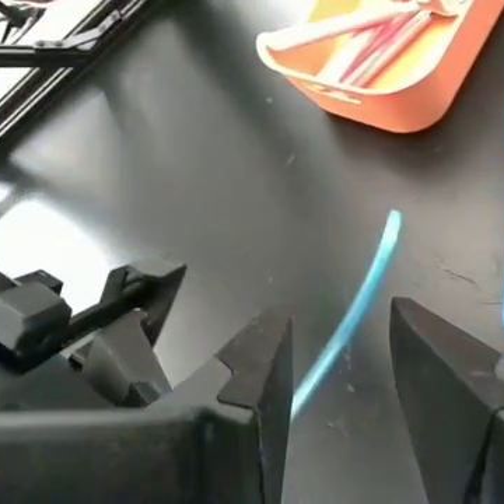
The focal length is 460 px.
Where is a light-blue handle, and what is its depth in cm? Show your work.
Pixel: (354, 315)
Edge pixels: (296, 418), (401, 218)
Span in the image = √((401 − 296)² + (418 − 218)²) = 226 px
Actual span ≈ 16.6 cm
Depth = focal length × actual span / span in the image = 460 × 16.6 / 226 = 33.8 cm
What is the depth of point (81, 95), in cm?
59.3
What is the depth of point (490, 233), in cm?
30.8
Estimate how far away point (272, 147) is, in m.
0.42
